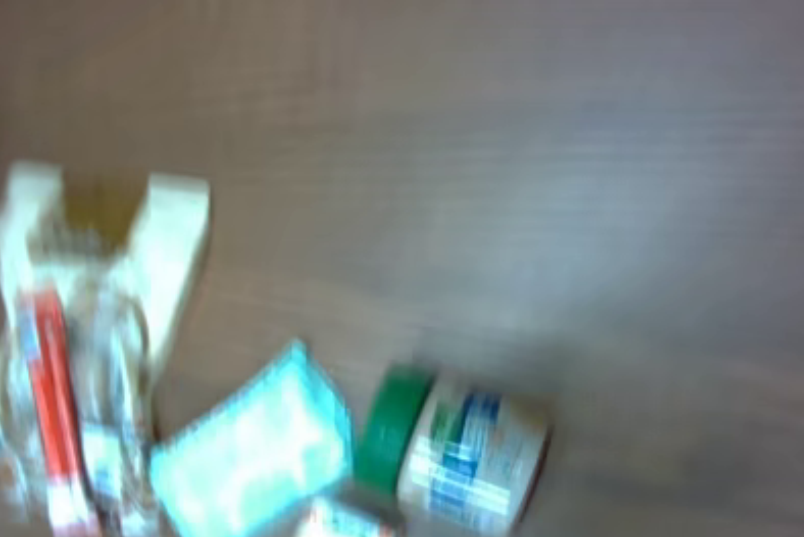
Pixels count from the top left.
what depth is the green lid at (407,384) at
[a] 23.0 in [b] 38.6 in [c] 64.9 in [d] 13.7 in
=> d
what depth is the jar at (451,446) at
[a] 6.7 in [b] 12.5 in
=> b
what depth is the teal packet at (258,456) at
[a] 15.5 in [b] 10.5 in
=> a
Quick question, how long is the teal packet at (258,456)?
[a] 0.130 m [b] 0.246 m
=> a
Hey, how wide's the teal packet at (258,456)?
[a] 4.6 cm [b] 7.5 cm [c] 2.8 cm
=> b
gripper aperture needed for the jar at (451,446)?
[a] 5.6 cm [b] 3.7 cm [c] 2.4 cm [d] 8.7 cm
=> d
